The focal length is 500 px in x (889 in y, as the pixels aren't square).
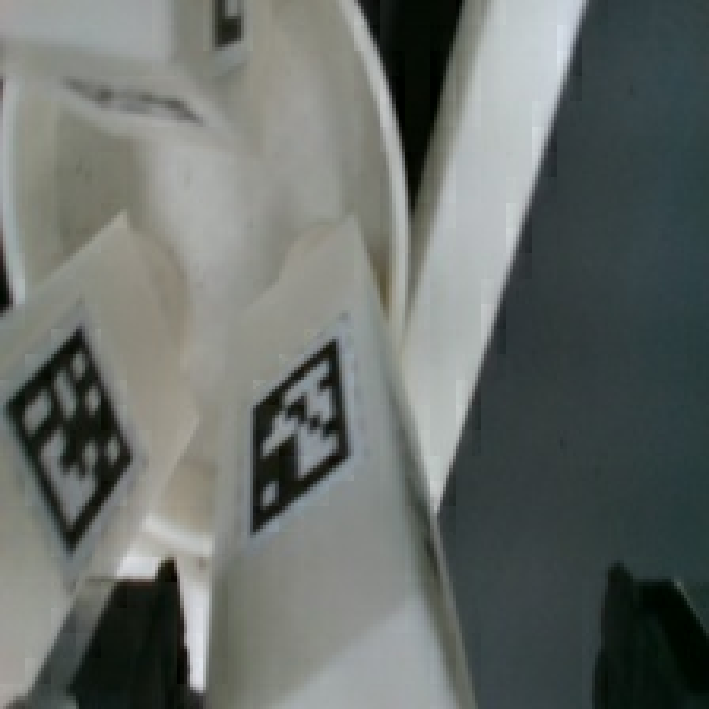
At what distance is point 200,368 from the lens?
0.158m

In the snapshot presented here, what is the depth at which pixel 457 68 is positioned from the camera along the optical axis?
0.133 meters

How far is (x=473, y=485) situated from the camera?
0.174m

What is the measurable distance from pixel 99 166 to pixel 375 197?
0.258 feet

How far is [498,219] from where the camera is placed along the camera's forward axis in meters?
0.125

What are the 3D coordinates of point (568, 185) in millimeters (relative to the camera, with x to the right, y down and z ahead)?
(64, -28, 154)

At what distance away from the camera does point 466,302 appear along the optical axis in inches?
5.09

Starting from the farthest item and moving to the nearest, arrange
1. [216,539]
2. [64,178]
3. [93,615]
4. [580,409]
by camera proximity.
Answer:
[580,409] → [64,178] → [216,539] → [93,615]

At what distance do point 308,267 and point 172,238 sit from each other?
0.164ft

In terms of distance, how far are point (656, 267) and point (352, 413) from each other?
0.119 meters

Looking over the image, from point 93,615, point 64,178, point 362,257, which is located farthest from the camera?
point 64,178

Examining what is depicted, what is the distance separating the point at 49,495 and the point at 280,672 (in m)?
0.054

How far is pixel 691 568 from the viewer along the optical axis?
0.600 feet

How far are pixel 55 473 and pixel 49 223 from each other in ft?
0.176

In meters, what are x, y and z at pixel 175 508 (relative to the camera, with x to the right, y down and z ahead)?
(-0.056, 0.027, 0.153)

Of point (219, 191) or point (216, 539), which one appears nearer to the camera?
point (216, 539)

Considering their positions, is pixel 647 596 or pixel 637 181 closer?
pixel 647 596

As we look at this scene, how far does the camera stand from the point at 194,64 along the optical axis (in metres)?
0.068

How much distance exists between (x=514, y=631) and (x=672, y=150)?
0.106 meters

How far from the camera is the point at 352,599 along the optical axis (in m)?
0.074

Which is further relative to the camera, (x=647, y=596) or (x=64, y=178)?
(x=64, y=178)

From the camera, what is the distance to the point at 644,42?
14.6 centimetres

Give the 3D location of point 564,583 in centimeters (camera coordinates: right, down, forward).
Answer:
(7.5, 4.8, 18.3)
